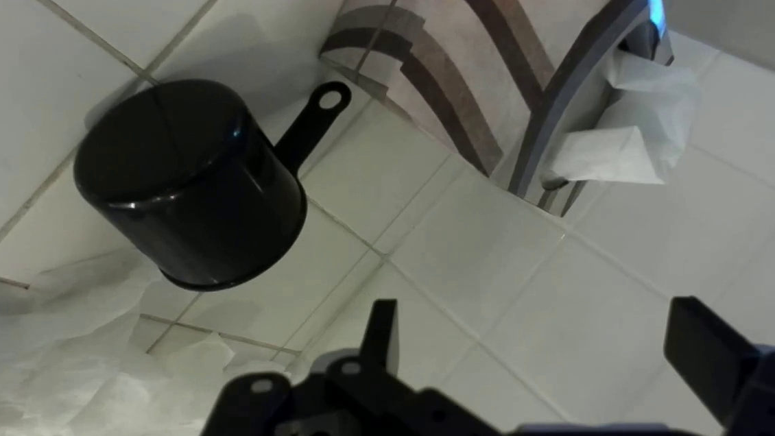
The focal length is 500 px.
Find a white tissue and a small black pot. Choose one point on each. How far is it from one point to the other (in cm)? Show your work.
White tissue: at (614, 154), depth ≈ 24.1 cm
Small black pot: at (195, 186), depth ≈ 19.4 cm
Difference across the image ≈ 18.0 cm
Depth difference = 24.1 - 19.4 = 4.7 cm
Straight-line distance = √(difference across the image² + depth difference²) = √(18.0² + 4.7²) = 18.6 cm
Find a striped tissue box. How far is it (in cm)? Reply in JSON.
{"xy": [470, 83], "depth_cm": 22.4}
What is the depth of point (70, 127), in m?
0.213
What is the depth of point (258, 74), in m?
0.258
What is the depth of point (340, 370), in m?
0.113
